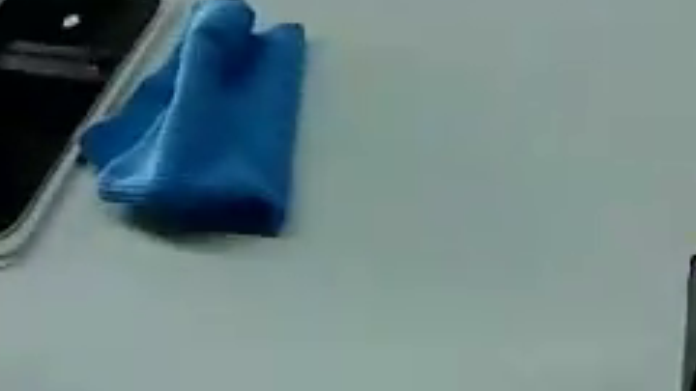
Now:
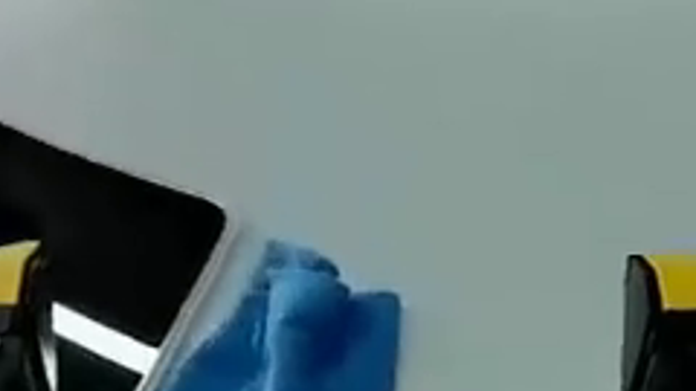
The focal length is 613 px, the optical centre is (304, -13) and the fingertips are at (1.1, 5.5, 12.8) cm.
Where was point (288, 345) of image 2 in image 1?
[196, 50]
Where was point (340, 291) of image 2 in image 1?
[248, 14]
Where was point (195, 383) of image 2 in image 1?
[123, 115]
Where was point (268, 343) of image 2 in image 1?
[182, 60]
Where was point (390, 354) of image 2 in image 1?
[296, 69]
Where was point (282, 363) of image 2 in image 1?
[190, 66]
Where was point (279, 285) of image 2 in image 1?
[196, 16]
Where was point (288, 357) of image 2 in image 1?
[196, 61]
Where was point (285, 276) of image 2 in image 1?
[201, 9]
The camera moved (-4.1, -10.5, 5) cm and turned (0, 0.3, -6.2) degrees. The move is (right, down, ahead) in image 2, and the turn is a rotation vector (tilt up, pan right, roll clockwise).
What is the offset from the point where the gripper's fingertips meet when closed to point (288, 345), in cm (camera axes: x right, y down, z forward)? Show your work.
Same point in image 1: (196, 50)
Lens distortion: too large to triangulate
Estimated depth ≈ 19.6 cm
Right of the camera ≈ -0.6 cm
Down from the camera ≈ 13.1 cm
From the fingertips = (right, down, depth) - fingertips = (-0.6, 13.1, 19.6) - (1.1, 5.5, 12.8) = (-1.7, 7.6, 6.8) cm
If I closed now, would that point be between the fingertips? no
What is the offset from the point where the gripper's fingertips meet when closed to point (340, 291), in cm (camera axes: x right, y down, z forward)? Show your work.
Same point in image 1: (248, 14)
Lens distortion: too large to triangulate
Estimated depth ≈ 21.5 cm
Right of the camera ≈ 1.4 cm
Down from the camera ≈ 11.7 cm
From the fingertips = (right, down, depth) - fingertips = (1.4, 11.7, 21.5) - (1.1, 5.5, 12.8) = (0.3, 6.2, 8.7) cm
If I closed now, would that point be between the fingertips? no
